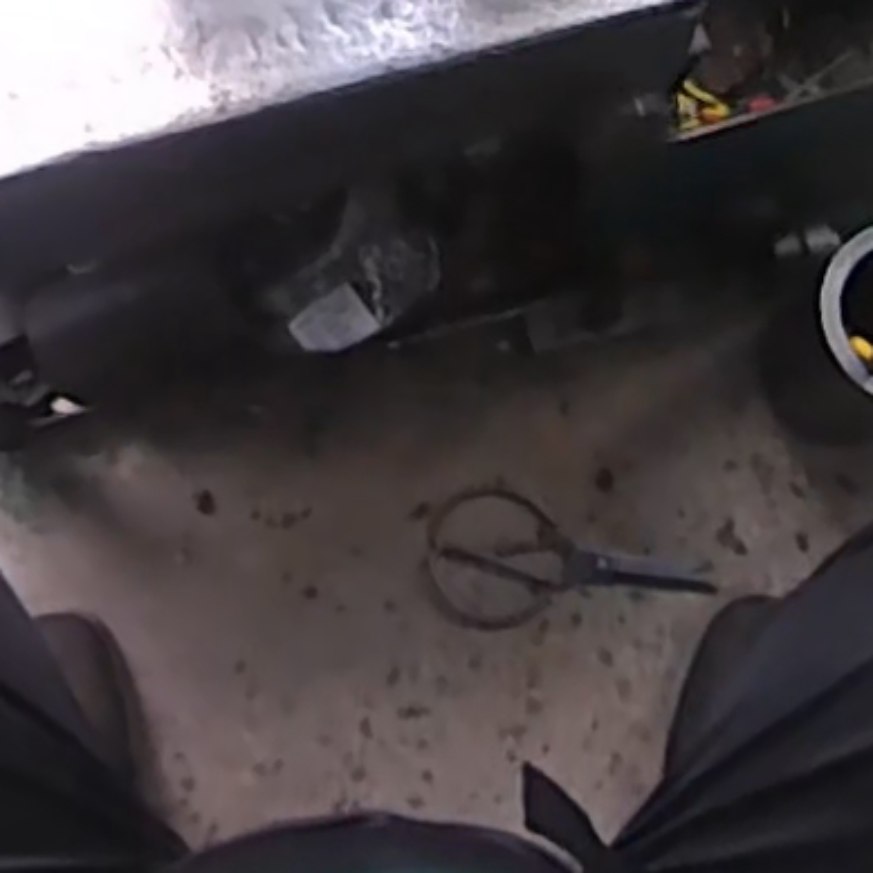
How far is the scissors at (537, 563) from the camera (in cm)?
93.1
